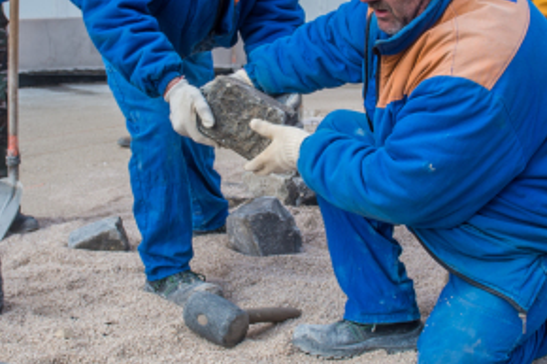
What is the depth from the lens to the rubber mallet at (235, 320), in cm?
259.2
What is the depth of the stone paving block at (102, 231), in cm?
358.2
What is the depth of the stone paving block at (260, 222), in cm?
359.0
